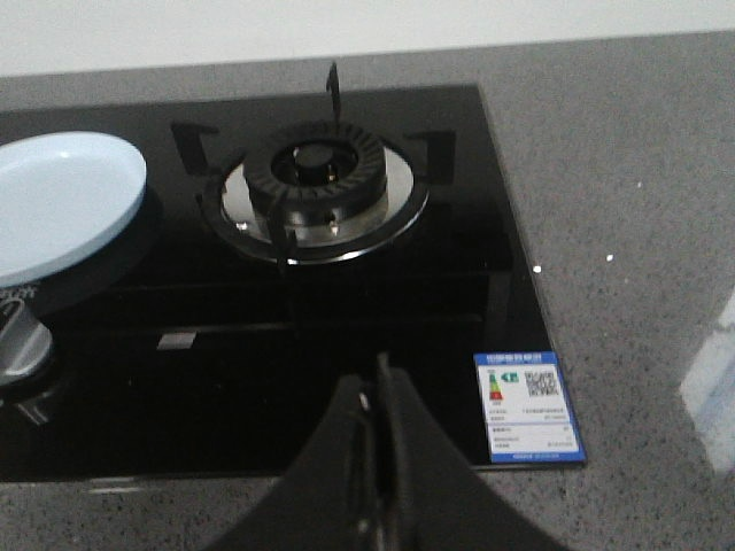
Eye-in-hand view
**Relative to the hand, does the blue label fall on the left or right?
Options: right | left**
right

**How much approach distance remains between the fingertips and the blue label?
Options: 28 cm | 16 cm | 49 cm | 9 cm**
16 cm

